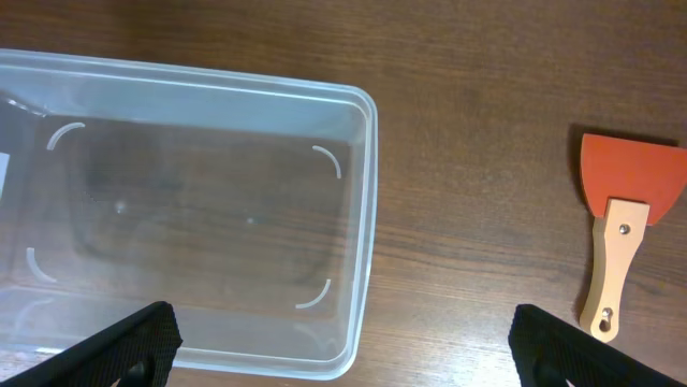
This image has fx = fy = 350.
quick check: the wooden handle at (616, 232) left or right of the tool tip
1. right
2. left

1. right

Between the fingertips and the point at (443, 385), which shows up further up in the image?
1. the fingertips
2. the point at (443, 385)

1. the fingertips

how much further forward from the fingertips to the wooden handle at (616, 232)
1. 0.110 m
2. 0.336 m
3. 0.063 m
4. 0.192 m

4. 0.192 m

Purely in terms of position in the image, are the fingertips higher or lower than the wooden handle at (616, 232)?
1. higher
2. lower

2. lower

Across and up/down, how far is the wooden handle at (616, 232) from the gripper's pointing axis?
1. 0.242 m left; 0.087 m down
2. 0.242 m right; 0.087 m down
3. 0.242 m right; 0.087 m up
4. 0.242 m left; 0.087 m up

2. 0.242 m right; 0.087 m down

